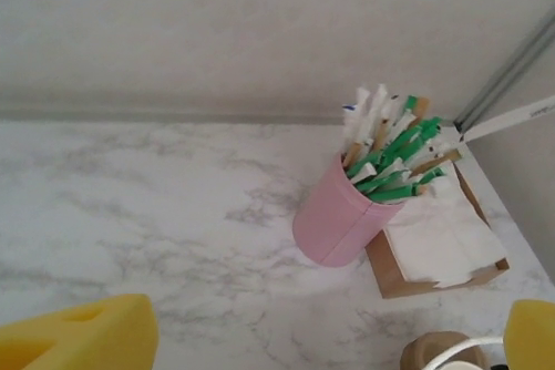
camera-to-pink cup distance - 0.527 m.
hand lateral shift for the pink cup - Right: 0.004 m.
